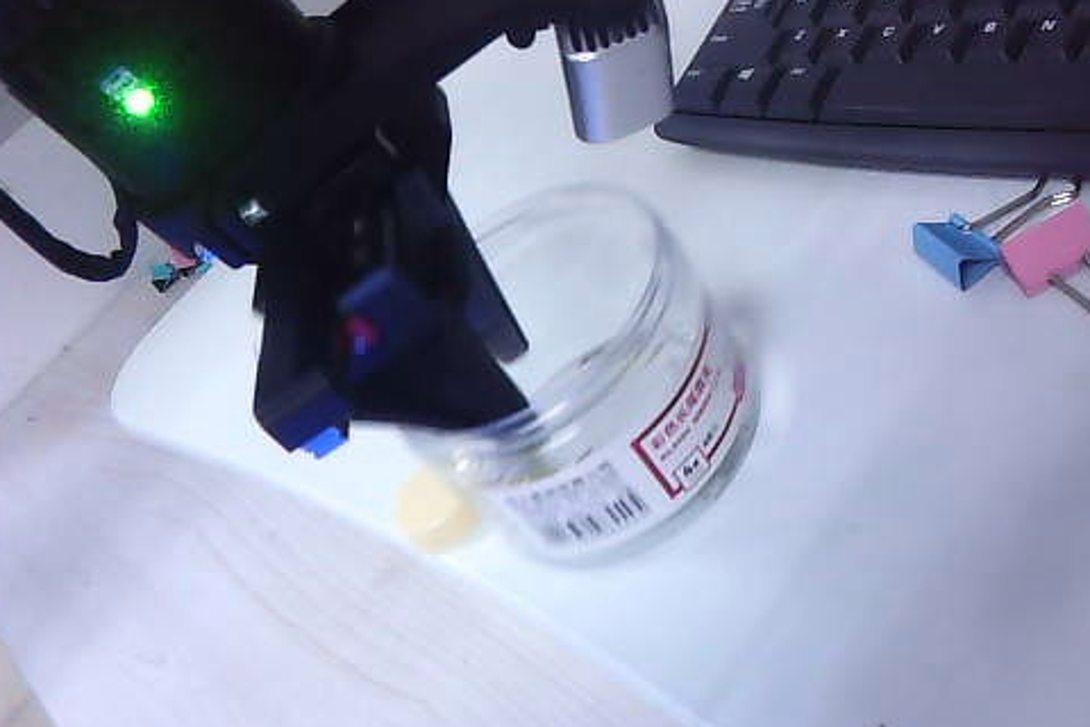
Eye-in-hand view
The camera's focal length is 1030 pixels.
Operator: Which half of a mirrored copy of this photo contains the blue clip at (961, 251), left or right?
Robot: Left
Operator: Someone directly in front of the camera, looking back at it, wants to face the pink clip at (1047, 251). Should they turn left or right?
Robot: Left
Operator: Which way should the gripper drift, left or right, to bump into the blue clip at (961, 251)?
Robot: Right
